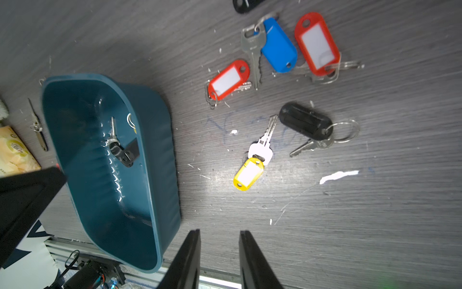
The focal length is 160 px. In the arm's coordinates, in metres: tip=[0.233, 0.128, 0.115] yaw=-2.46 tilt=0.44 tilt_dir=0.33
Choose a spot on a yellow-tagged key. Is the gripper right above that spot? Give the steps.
Yellow-tagged key: at (251, 171)
Going straight down, the gripper lands at: (261, 165)
Offset right in the image ~ -0.011 m
Offset up in the image ~ -0.008 m
Image right, in the arm's axes = (cos(yaw), sin(yaw)) = (cos(-2.46), sin(-2.46)) = (-0.777, -0.630)
Image up, in the arm's axes = (-sin(yaw), cos(yaw)) = (0.630, -0.777)
Move = offset right * image right + offset up * image up = -0.011 * (-0.777, -0.630) + (-0.008) * (0.630, -0.777) = (0.004, 0.013) m
Goal = tip + move = (0.233, 0.128) + (0.004, 0.013) = (0.237, 0.141) m
Length of the move = sqrt(0.004**2 + 0.013**2) = 0.014 m
Lined up (within 0.02 m)? 0.014 < 0.02, so yes
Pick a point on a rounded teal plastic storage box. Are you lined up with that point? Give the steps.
Rounded teal plastic storage box: at (125, 200)
Going straight down, the gripper lands at: (261, 165)
Offset right in the image ~ -0.234 m
Offset up in the image ~ -0.103 m
Image right, in the arm's axes = (cos(yaw), sin(yaw)) = (cos(-2.46), sin(-2.46)) = (-0.777, -0.630)
Image up, in the arm's axes = (-sin(yaw), cos(yaw)) = (0.630, -0.777)
Move = offset right * image right + offset up * image up = -0.234 * (-0.777, -0.630) + (-0.103) * (0.630, -0.777) = (0.117, 0.227) m
Goal = tip + move = (0.233, 0.128) + (0.117, 0.227) = (0.350, 0.355) m
Length of the move = sqrt(0.117**2 + 0.227**2) = 0.255 m
Lined up (within 0.02 m)? 0.255 >= 0.02, so no
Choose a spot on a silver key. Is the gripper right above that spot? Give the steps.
Silver key: at (252, 43)
Going straight down, the gripper lands at: (261, 165)
Offset right in the image ~ -0.017 m
Offset up in the image ~ 0.116 m
Image right, in the arm's axes = (cos(yaw), sin(yaw)) = (cos(-2.46), sin(-2.46)) = (-0.777, -0.630)
Image up, in the arm's axes = (-sin(yaw), cos(yaw)) = (0.630, -0.777)
Move = offset right * image right + offset up * image up = -0.017 * (-0.777, -0.630) + 0.116 * (0.630, -0.777) = (0.086, -0.079) m
Goal = tip + move = (0.233, 0.128) + (0.086, -0.079) = (0.319, 0.049) m
Length of the move = sqrt(0.086**2 + (-0.079)**2) = 0.117 m
Lined up (within 0.02 m)? 0.117 >= 0.02, so no
